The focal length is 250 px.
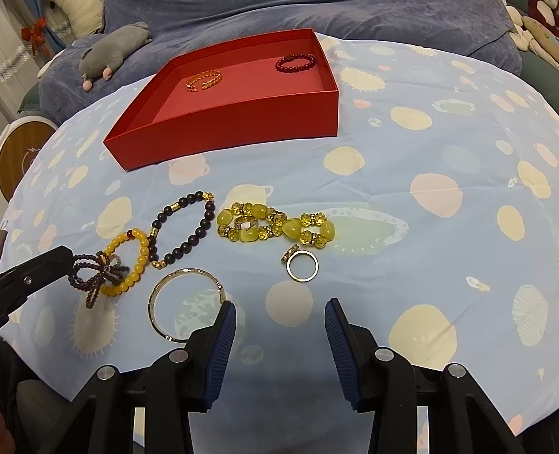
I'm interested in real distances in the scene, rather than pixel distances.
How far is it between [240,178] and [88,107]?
61.7 centimetres

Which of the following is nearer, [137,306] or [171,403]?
[171,403]

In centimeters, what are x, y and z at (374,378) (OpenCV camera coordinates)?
(3.1, 4.8, 6.7)

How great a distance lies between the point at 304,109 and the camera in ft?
0.640

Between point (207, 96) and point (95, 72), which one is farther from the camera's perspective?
point (95, 72)

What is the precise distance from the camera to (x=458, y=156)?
19.0 cm

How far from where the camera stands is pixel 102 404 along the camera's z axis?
0.150 feet

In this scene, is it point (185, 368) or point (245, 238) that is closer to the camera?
point (185, 368)

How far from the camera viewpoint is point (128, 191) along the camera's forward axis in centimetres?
23.6

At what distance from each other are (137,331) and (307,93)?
0.225m

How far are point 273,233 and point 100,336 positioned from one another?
0.550 feet

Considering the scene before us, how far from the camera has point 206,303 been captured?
0.523 feet

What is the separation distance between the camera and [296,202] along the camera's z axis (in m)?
0.189

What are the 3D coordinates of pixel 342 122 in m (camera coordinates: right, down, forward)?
(0.062, -0.104, 0.231)

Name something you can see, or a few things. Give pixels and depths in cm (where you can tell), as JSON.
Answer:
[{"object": "yellow crystal bracelet", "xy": [278, 226]}, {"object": "dark purple beaded bracelet", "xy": [94, 277]}, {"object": "gold bangle", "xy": [185, 302]}, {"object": "gold ring", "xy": [302, 267]}, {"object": "dark bead bracelet", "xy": [185, 232]}, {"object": "blue spotted cloth", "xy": [442, 175], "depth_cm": 18.1}]

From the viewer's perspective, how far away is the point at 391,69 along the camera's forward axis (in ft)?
0.953

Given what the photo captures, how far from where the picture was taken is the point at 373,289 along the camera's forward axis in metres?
0.146

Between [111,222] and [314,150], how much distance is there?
0.692 feet
